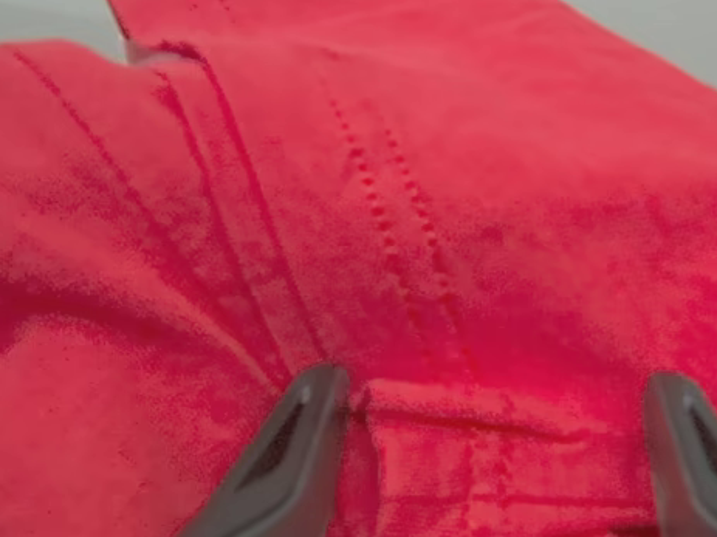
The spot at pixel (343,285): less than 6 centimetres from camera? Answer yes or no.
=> No.
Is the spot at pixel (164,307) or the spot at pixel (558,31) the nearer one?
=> Looking at the spot at pixel (164,307) and the spot at pixel (558,31), the camera sits closer to the spot at pixel (164,307).
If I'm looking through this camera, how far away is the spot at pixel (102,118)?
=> The camera sees the spot at pixel (102,118) at a depth of 10.2 centimetres.
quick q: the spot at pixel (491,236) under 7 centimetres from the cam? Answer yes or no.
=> No.
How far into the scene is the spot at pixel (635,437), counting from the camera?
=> The spot at pixel (635,437) has a depth from the camera of 9.7 centimetres.
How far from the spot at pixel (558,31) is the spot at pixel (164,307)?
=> The distance of the spot at pixel (164,307) from the spot at pixel (558,31) is about 9.2 centimetres.
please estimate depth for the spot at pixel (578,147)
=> Looking through the camera, the spot at pixel (578,147) is about 10.9 centimetres away.
